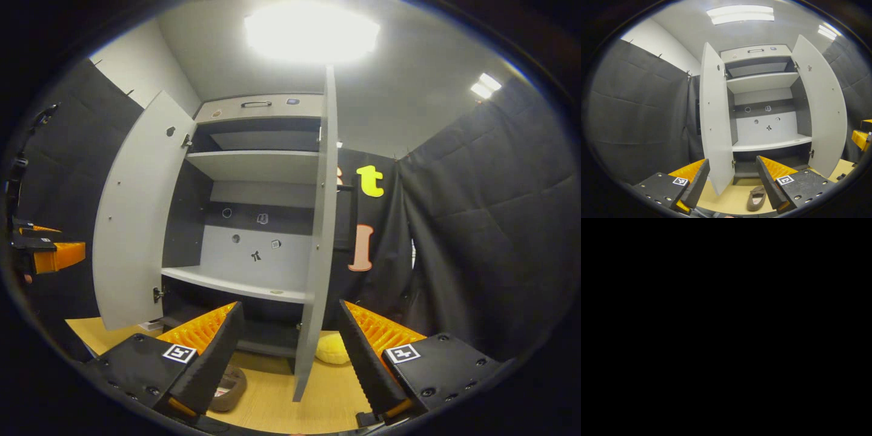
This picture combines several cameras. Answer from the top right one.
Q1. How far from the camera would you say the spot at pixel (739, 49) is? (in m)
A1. 0.583

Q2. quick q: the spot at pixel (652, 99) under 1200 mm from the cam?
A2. yes

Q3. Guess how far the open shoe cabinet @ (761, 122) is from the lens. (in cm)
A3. 69.3

